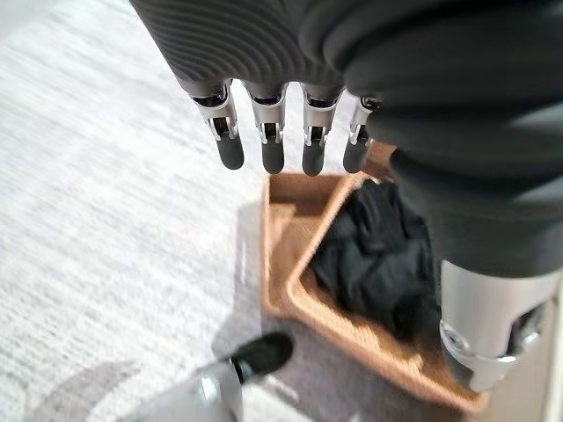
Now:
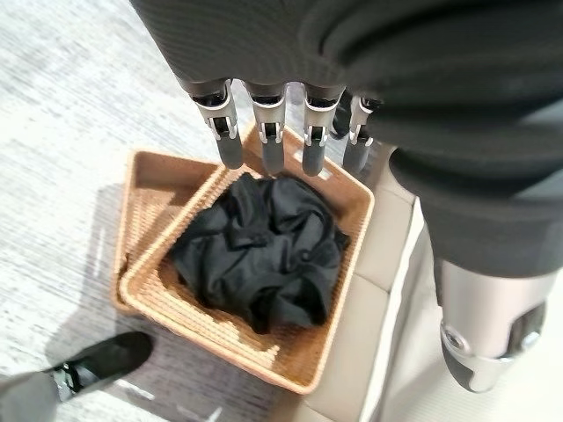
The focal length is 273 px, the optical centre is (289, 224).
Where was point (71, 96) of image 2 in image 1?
[211, 134]
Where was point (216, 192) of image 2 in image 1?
[344, 201]
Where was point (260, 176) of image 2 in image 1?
[380, 181]
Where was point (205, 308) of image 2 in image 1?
[344, 312]
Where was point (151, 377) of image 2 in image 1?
[294, 377]
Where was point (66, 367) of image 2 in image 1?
[230, 360]
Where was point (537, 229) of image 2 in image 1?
on the gripper
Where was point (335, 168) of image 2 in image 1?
hidden
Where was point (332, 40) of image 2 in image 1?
on the gripper
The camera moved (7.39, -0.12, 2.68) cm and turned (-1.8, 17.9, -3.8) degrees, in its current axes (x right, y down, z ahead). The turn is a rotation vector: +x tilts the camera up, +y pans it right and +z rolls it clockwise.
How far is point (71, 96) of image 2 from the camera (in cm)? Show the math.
Match in image 1: (211, 134)
Lens distortion: small
Without the rotation = (211, 134) rotated by (1.8, -17.9, 3.8) degrees = (112, 101)
Disparity in x = 112 - 71 = 41 px
Pixels from centre = 112 - 289 = -177 px
Depth = (focal length * move right - pixels from centre * move ahead) / disparity = (273 * 7.39 - (-177) * 2.68) / 41 = (2017.47 - (-474.36)) / 41 = 2491.83 / 41 = 60.8 cm
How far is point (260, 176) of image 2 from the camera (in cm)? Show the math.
Match in image 1: (380, 181)
Lens distortion: small
Without the rotation = (380, 181) rotated by (1.8, -17.9, 3.8) degrees = (295, 178)
Disparity in x = 295 - 260 = 35 px
Pixels from centre = 295 - 289 = 6 px
Depth = (focal length * move right - pixels from centre * move ahead) / disparity = (273 * 7.39 - 6 * 2.68) / 35 = (2017.47 - 16.08) / 35 = 2001.39 / 35 = 57.2 cm
